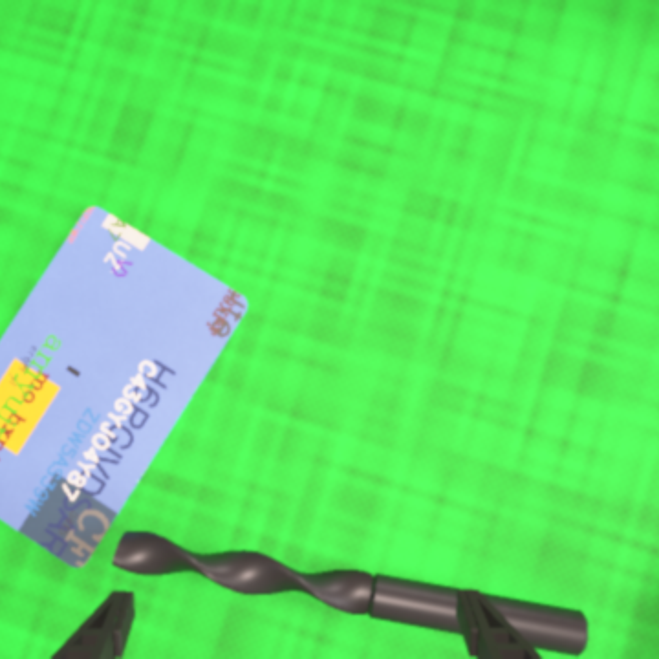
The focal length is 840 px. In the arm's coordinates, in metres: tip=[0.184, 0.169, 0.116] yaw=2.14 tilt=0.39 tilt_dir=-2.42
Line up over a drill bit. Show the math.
Drill bit: pixel (352, 590)
Where the gripper would land: (302, 579)
Offset right in the image ≈ 0.012 m
Offset up in the image ≈ -0.003 m
Image right, in the arm's axes = (cos(yaw), sin(yaw)) = (cos(2.14), sin(2.14)) = (-0.539, 0.842)
Image up, in the arm's axes = (-sin(yaw), cos(yaw)) = (-0.842, -0.539)
Move = offset right × image right + offset up × image up = 0.012 × (-0.539, 0.842) + (-0.003) × (-0.842, -0.539) = (-0.004, 0.012) m
New position = tip + move = (0.184, 0.169) + (-0.004, 0.012) = (0.180, 0.181) m
Length of the move = √((-0.004)² + 0.012²) = 0.013 m
Lined up before moving (within 0.02 m)? 0.013 < 0.02, so yes
